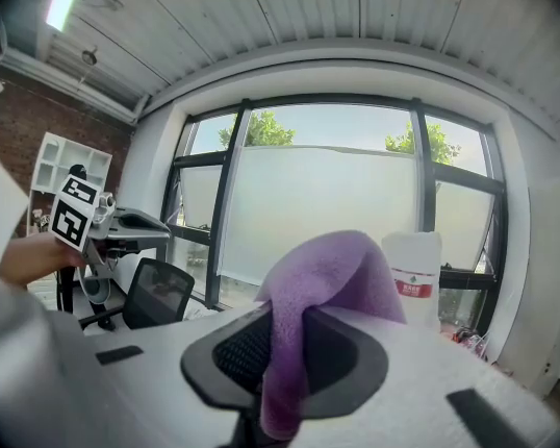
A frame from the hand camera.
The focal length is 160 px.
Guess how far the surface at <399, 127> is from the lens. [m]
1.062 metres
Less than 0.2 metres between the lens and the cloth at <333, 270>? (yes/no)
Yes
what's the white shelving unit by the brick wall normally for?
It's normally used for storing or displaying things.
So how far away from us is the surface at <196, 257> in this picture (m)?
1.636 metres
Could you estimate how far the white canister at <411, 265> is from the camera (m)?
0.510 metres
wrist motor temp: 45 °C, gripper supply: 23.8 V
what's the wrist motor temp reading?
45 °C
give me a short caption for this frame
Gripper holding fabric near a window
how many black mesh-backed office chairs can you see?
There is one black mesh-backed office chair.
